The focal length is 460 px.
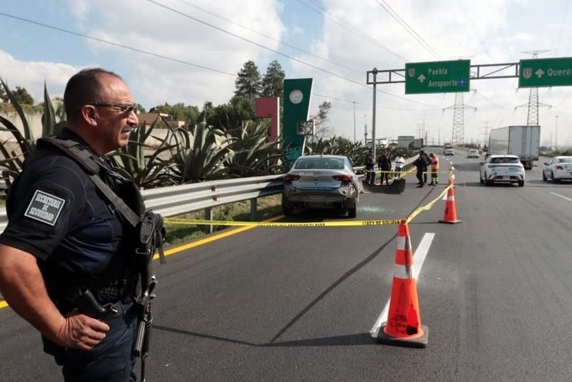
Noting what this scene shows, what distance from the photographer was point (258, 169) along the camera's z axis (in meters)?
13.8

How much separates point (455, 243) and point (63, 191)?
7522 millimetres

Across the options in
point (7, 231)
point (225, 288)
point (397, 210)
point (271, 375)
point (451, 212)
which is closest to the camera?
point (7, 231)

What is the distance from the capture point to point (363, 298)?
502cm

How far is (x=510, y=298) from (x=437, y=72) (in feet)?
89.5

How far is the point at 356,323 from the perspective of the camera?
4306mm

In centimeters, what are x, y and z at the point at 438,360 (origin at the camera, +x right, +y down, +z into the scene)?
(118, 131, 357)

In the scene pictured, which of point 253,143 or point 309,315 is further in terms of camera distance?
point 253,143

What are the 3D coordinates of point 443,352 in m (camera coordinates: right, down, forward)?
(1.26, 1.29, 3.71)

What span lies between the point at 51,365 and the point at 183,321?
3.82 ft

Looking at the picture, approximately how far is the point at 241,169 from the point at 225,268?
276 inches

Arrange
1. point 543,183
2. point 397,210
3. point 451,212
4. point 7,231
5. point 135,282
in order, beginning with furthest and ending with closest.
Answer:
point 543,183 > point 397,210 > point 451,212 > point 135,282 > point 7,231

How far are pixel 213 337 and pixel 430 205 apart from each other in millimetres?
10341

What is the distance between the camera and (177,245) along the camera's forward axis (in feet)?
24.3

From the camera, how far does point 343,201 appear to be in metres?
10.3

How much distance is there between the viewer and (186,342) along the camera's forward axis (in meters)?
3.85

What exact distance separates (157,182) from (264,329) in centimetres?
660

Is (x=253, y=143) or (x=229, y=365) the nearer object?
(x=229, y=365)

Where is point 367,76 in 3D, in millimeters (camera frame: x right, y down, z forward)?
(5176, -7246, 29307)

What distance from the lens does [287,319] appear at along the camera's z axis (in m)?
4.38

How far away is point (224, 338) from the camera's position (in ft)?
12.9

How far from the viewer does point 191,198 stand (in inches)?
316

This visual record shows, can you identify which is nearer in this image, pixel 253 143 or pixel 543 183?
pixel 253 143
